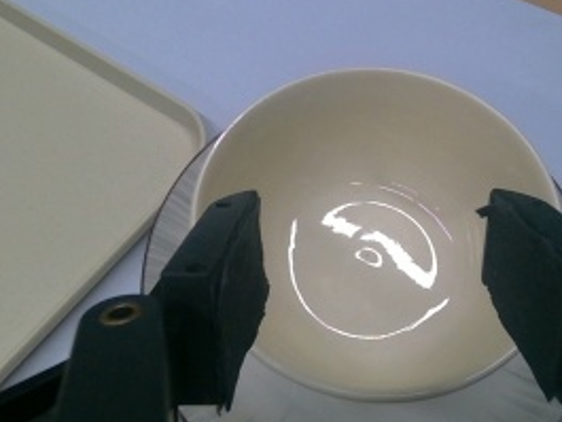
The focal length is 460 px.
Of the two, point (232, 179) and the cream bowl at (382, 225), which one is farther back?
the cream bowl at (382, 225)

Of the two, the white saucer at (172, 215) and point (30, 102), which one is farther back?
point (30, 102)

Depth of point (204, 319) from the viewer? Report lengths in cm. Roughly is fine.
roughly 7 cm

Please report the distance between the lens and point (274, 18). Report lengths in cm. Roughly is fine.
roughly 30 cm

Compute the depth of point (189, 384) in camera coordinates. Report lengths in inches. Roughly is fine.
roughly 3 in

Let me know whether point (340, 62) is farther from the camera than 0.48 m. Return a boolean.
false

